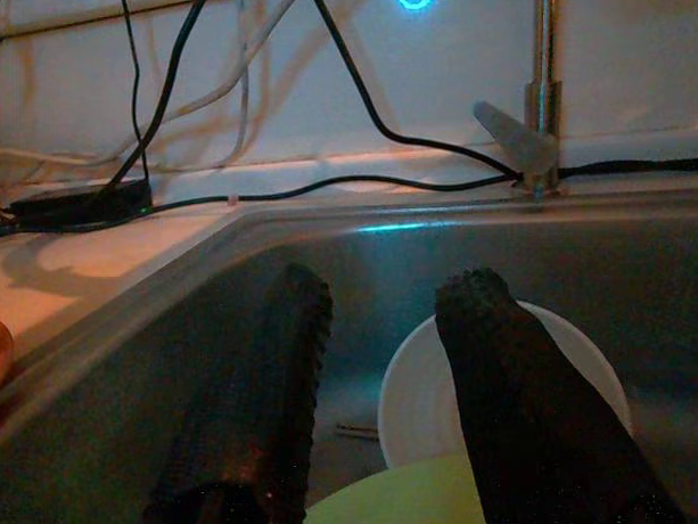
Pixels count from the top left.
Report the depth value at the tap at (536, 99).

Approximately 35.1 centimetres.

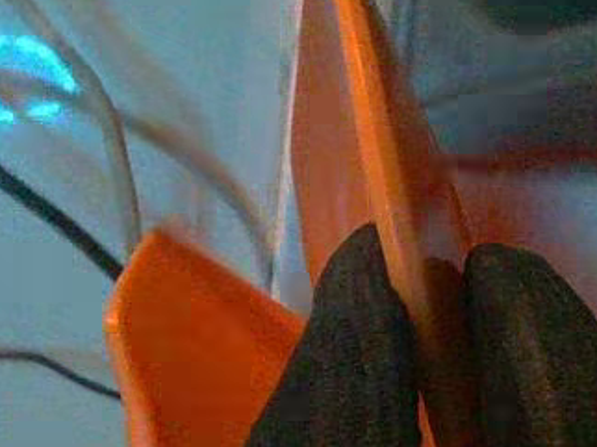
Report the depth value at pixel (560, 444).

Approximately 6.1 centimetres.

